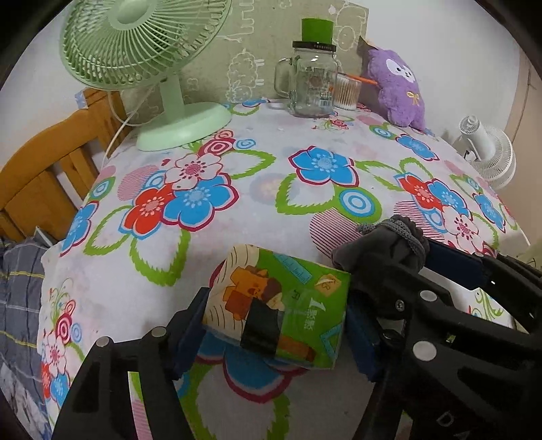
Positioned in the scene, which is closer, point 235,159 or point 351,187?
point 351,187

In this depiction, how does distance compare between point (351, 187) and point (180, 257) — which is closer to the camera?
point (180, 257)

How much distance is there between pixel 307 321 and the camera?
3.73 inches

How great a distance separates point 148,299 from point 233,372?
78 millimetres

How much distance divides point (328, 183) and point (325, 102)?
7.76 inches

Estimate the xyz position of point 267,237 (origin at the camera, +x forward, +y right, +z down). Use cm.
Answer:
(15.8, -0.4, 0.0)

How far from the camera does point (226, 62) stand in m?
0.305

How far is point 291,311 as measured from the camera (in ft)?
0.325

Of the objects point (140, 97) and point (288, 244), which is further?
point (140, 97)

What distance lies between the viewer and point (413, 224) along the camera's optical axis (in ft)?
0.335

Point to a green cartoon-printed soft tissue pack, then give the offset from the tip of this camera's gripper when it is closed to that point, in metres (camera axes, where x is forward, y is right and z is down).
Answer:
[277, 304], offset (-0.029, 0.003, -0.001)

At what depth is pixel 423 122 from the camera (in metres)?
0.331

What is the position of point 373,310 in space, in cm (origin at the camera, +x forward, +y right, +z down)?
(8.7, 4.8, 3.5)

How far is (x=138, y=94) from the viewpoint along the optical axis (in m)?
0.294

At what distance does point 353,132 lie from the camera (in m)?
0.285

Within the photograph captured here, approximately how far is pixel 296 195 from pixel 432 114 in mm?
705

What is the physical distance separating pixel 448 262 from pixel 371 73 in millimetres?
450

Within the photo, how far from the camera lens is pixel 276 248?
5.95 inches
